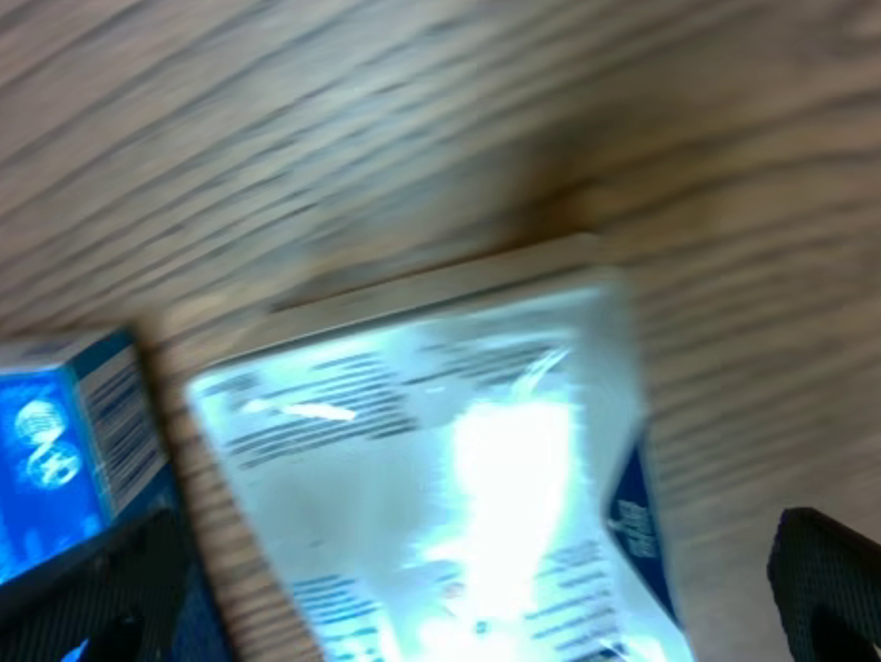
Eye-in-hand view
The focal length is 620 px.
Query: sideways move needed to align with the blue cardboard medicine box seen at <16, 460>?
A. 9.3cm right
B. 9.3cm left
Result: B
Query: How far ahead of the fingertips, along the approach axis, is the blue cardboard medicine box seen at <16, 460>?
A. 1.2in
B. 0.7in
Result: A
